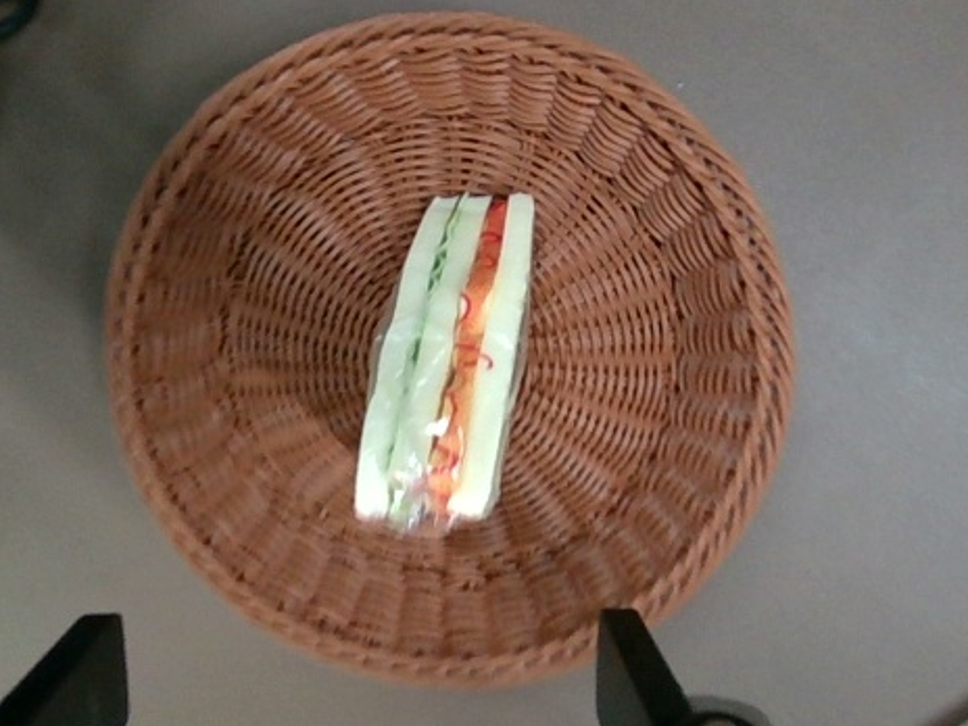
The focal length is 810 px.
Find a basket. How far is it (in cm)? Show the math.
Location: (245, 240)
Opposite edges: (153, 508), (743, 182)
Apparent span = sqrt((743 - 153)**2 + (508 - 182)**2) = 674 px
Actual span ~ 28.7 cm
Depth = focal length * actual span / apparent span = 810 * 28.7 / 674 = 34.5 cm
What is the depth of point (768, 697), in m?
0.422
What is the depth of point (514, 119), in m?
0.358
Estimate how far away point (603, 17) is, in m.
0.360
